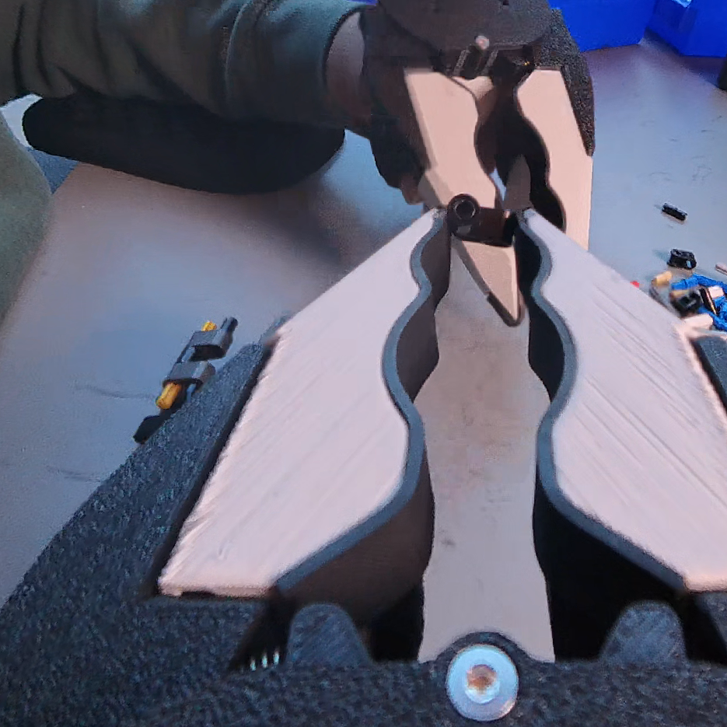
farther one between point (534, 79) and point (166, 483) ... point (534, 79)
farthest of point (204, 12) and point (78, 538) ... point (204, 12)
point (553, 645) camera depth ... 19.7 cm
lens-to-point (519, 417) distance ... 25.6 cm
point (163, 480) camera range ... 8.2 cm
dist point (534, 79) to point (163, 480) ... 22.1 cm
